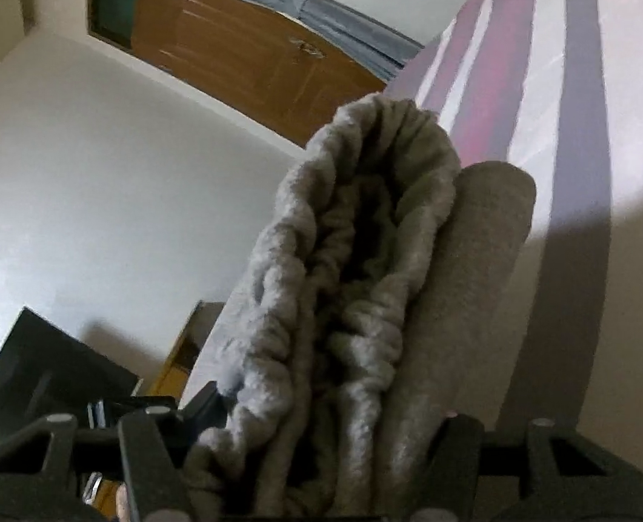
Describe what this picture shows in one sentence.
A dark gripper holds a bundle of soft, folded greyish-beige fabric in a room with a striped cloth surface on the right, a pale wall or floor area on the left and brown wooden panels at the top.
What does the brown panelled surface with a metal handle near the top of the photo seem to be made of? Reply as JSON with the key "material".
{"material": "wood"}
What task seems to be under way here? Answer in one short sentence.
The gripper seems to be picking up or moving a folded piece of soft fabric.
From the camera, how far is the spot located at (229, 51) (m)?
2.10
